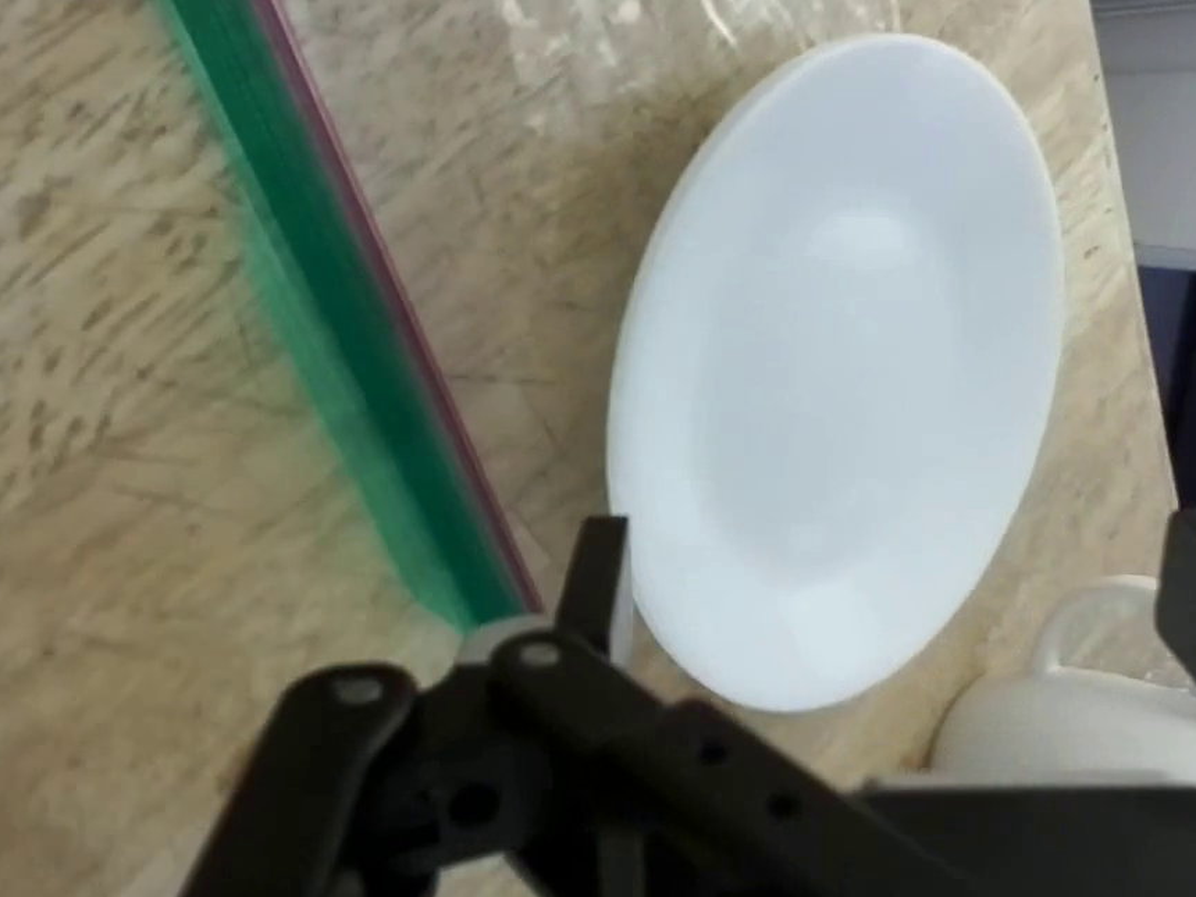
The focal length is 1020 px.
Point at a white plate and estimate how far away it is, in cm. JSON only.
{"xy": [839, 362], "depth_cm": 27.6}
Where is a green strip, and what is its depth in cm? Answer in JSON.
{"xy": [306, 267], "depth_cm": 18.2}
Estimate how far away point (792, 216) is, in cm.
24.6
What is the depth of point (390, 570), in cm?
20.8
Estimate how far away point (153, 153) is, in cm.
16.2
